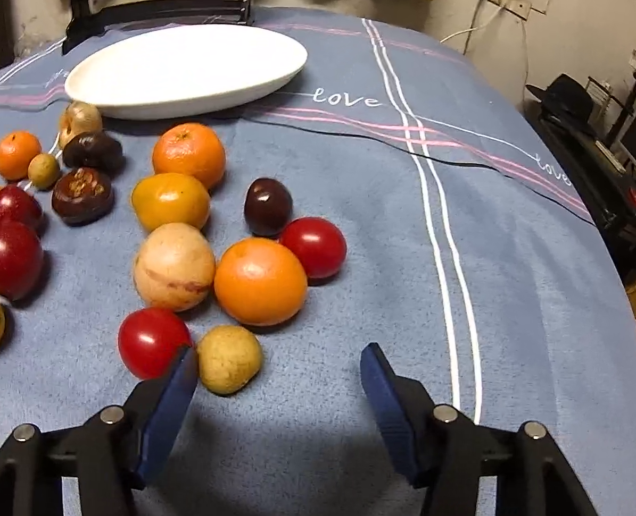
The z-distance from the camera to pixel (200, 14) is 44 cm.
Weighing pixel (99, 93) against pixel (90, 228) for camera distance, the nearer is pixel (90, 228).
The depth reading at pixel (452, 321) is 16 cm.
